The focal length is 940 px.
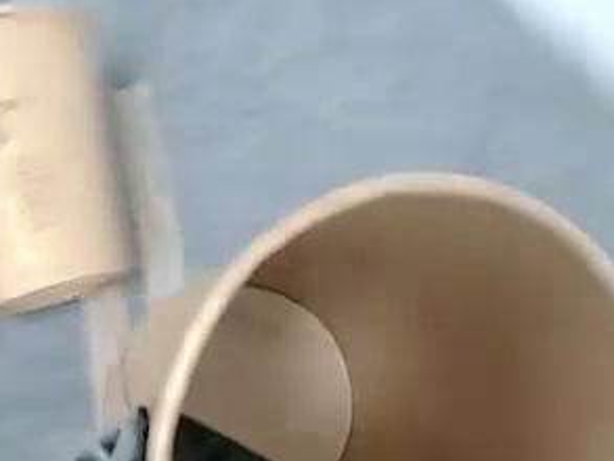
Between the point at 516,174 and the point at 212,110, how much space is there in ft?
0.439

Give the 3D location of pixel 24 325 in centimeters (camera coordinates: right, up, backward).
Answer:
(-9.8, -3.3, -32.1)

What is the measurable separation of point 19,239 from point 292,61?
144 millimetres

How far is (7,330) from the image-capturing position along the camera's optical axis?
31.9 centimetres

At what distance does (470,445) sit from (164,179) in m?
0.217

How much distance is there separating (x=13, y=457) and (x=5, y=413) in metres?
0.015

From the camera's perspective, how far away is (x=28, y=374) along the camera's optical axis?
31.6 cm

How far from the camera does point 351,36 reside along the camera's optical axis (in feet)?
1.344

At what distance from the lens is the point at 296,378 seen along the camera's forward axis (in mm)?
207

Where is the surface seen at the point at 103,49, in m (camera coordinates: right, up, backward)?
(-0.081, 0.072, -0.384)

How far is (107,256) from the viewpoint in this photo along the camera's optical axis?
328mm

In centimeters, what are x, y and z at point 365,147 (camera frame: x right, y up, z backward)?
(2.4, 3.4, -39.8)

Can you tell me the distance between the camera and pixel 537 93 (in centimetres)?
43.1

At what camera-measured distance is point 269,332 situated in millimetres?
207

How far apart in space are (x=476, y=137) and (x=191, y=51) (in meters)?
0.125

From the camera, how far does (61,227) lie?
31.8 centimetres

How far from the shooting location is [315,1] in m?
0.409
